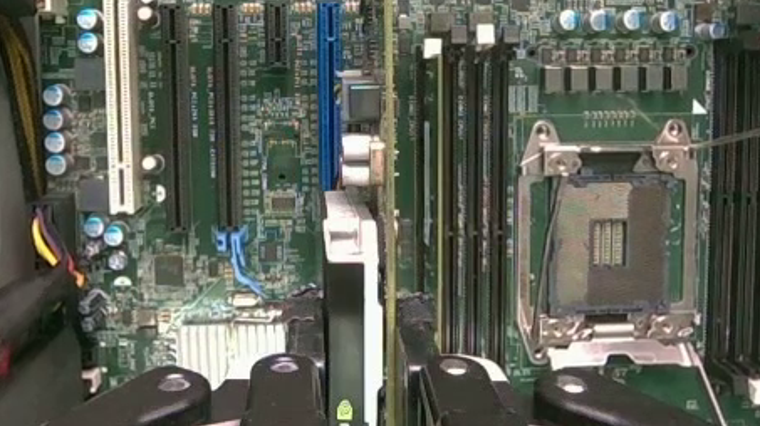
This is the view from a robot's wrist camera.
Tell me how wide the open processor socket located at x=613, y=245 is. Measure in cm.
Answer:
It measures about 7.6 cm.
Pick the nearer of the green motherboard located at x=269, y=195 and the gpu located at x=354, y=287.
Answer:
Should be the gpu.
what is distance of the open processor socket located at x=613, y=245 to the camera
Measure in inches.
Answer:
It's about 10.8 in away.
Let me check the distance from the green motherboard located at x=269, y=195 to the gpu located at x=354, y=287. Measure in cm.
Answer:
Roughly 13.9 cm.
